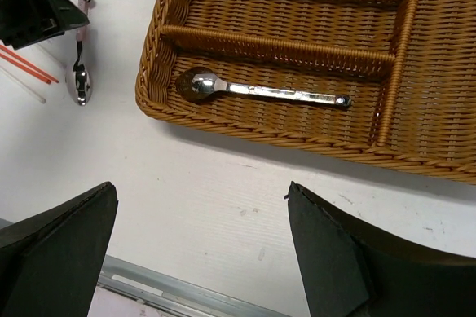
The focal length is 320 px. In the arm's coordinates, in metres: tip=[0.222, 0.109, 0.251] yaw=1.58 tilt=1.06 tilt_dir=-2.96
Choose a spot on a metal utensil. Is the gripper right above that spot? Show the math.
Metal utensil: pixel (197, 83)
Going straight down, the gripper lands at: (270, 196)
Offset right in the picture ≈ -0.084 m
Offset up in the picture ≈ 0.138 m
Picture right, in the arm's axes = (cos(yaw), sin(yaw)) = (cos(1.58), sin(1.58)) = (-0.009, 1.000)
Picture up, in the arm's axes = (-sin(yaw), cos(yaw)) = (-1.000, -0.009)
Move = offset right * picture right + offset up * picture up = -0.084 * (-0.009, 1.000) + 0.138 * (-1.000, -0.009) = (-0.137, -0.085) m
Goal = tip + move = (0.222, 0.109) + (-0.137, -0.085) = (0.085, 0.024) m
Length of the move = sqrt((-0.137)^2 + (-0.085)^2) = 0.161 m
Lined up (within 0.02 m)? 0.161 >= 0.02, so no
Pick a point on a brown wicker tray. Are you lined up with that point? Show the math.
Brown wicker tray: pixel (376, 30)
Going straight down, the gripper lands at: (270, 196)
Offset right in the picture ≈ 0.124 m
Offset up in the picture ≈ 0.184 m
Picture right, in the arm's axes = (cos(yaw), sin(yaw)) = (cos(1.58), sin(1.58)) = (-0.009, 1.000)
Picture up, in the arm's axes = (-sin(yaw), cos(yaw)) = (-1.000, -0.009)
Move = offset right * picture right + offset up * picture up = 0.124 * (-0.009, 1.000) + 0.184 * (-1.000, -0.009) = (-0.185, 0.122) m
Goal = tip + move = (0.222, 0.109) + (-0.185, 0.122) = (0.037, 0.231) m
Length of the move = sqrt((-0.185)^2 + 0.122^2) = 0.222 m
Lined up (within 0.02 m)? 0.222 >= 0.02, so no
